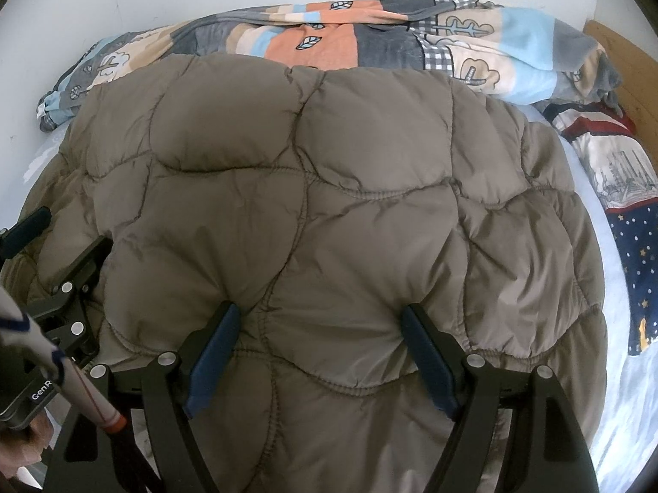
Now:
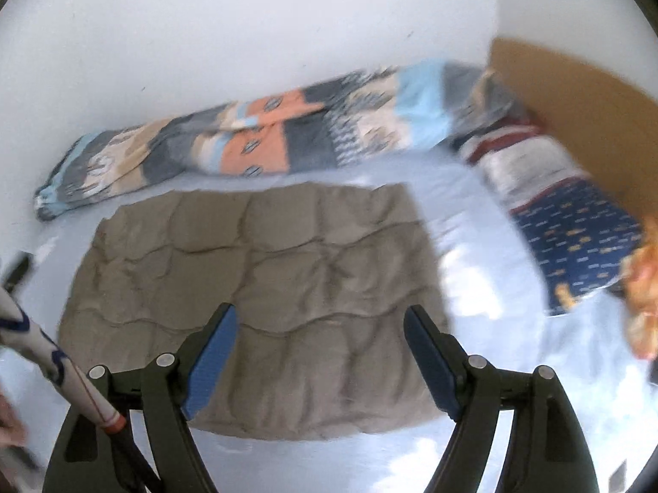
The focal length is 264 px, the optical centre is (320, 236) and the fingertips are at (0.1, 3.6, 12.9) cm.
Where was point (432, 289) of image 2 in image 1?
[600, 312]
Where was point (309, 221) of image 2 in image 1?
[438, 141]
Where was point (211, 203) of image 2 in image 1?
[242, 75]
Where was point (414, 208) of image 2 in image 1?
[569, 171]
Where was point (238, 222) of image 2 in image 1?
[292, 119]
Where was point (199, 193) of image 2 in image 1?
[222, 57]
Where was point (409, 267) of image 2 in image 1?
[578, 270]
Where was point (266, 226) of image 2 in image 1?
[352, 133]
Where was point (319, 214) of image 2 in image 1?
[455, 134]
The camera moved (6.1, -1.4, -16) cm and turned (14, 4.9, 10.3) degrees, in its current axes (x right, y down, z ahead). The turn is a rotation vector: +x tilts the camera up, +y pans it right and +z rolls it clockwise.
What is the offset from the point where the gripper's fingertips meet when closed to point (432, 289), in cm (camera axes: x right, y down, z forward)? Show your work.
In image 1: (600, 312)
Lens distortion: too large to triangulate
Depth by eye ≈ 24.7 cm
Right of the camera ≈ 11.3 cm
Down from the camera ≈ 5.4 cm
From the fingertips = (right, down, depth) − fingertips = (11.3, 5.4, 24.7) − (0.1, 3.6, 12.9) = (11.2, 1.8, 11.8) cm
Is that point where the fingertips would close? no
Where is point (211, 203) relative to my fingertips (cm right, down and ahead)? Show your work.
In image 1: (242, 75)
Lens distortion: too large to triangulate
Depth by eye ≈ 31.1 cm
Right of the camera ≈ -13.8 cm
Down from the camera ≈ -4.1 cm
From the fingertips = (right, down, depth) − fingertips = (-13.8, -4.1, 31.1) − (0.1, 3.6, 12.9) = (-13.9, -7.7, 18.2) cm
Is that point where the fingertips would close? no
